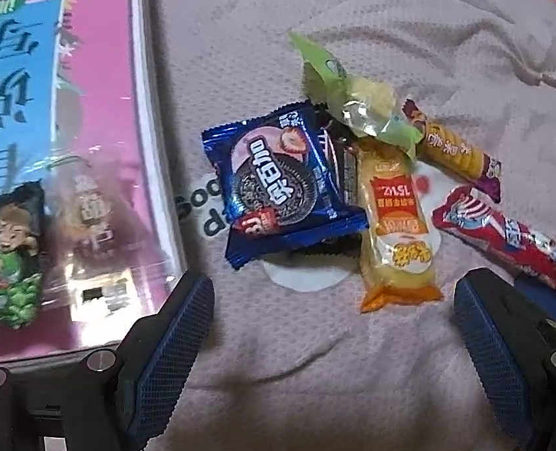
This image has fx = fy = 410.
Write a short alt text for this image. Assorted wrapped snacks lie on a pale, wrinkled cloth between two dark gripper fingers, with a colourful book or folder at the left.
The point at pixel 6,263 is how far from the camera (cm)? Answer in JSON. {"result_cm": 15}
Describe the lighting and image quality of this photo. The lighting is fairly dim and the image is somewhat soft and grainy, though the main objects are still recognisable.
What's the distance to the orange-yellow pack at pixel 400,231 from the camera position (cm)? Answer in JSON. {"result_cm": 20}
How far from the camera would you say the blue cookie pack at pixel 284,177 is (cm)? Answer in JSON. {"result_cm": 19}
The point at 278,51 is how far from the red pack at pixel 518,243 (cm)? Answer in JSON. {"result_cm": 19}
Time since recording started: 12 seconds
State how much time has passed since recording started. 12 seconds have passed since recording started.
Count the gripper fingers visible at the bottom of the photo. Two gripper fingers
